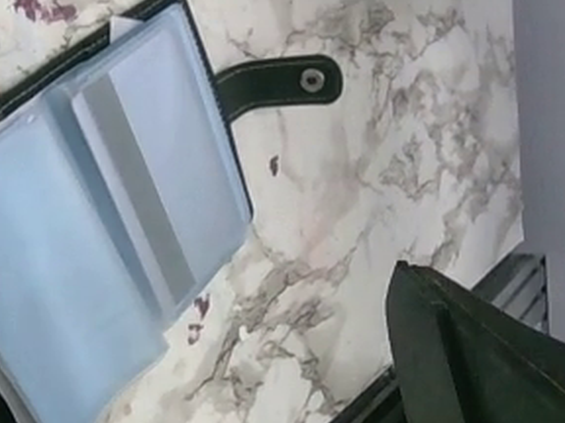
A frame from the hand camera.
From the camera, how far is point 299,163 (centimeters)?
Approx. 37cm
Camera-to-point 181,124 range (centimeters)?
Approx. 27cm
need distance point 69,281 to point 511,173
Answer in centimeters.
Approx. 57cm
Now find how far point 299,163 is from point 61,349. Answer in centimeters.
Approx. 18cm
